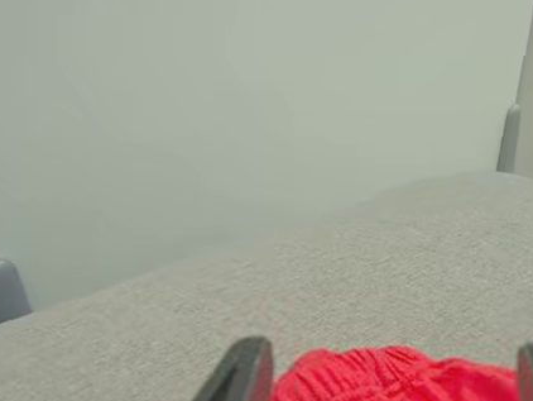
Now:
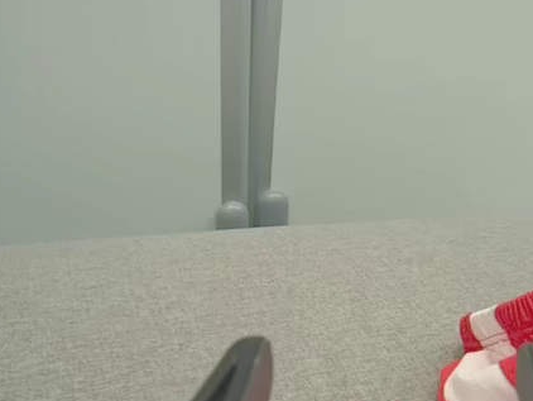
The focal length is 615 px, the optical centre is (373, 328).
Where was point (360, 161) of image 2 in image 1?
[92, 197]
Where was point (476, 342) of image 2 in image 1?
out of view
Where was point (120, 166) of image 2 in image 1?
out of view
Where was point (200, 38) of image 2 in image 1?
out of view
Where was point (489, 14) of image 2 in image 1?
out of view
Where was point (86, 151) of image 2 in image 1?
out of view
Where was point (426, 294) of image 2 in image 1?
out of view
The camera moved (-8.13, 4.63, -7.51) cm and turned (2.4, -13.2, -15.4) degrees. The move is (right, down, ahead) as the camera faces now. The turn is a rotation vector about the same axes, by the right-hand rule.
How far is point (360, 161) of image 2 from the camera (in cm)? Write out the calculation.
In image 1: (92, 197)
Lens distortion: small
With the camera's turn undone = (92, 197) rotated by (-2.4, 13.2, 15.4) degrees = (287, 185)
Disparity in x = 287 − 360 = -73 px
Pixels from centre = 287 − 373 = -86 px
Depth = (focal length × move right − pixels from centre × move ahead) ÷ disparity = (615 × (-8.13) − (-86) × (-7.51)) ÷ (-73) = (-4999.95 − 645.86) ÷ (-73) = -5645.81 ÷ (-73) = 77.3 cm
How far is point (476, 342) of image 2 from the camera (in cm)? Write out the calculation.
In image 1: out of view, so can't triangulate
Depth ≈ 28.6 cm
